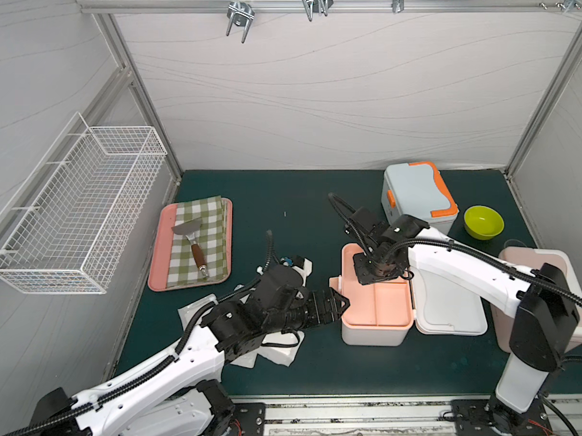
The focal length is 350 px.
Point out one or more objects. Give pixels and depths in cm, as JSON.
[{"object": "spatula with wooden handle", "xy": [194, 225], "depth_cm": 108.2}, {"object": "green checkered cloth", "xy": [212, 237], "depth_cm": 105.0}, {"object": "green bowl", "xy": [481, 222], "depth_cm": 108.6}]
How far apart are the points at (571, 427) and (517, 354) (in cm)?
40.7
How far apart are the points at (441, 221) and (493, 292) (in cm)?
42.9
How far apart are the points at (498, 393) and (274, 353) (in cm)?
48.5
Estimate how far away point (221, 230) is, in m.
1.065
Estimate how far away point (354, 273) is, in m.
0.770
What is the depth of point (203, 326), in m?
0.531
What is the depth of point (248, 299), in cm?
59.2
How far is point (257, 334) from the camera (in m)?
0.557
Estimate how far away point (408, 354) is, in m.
0.842
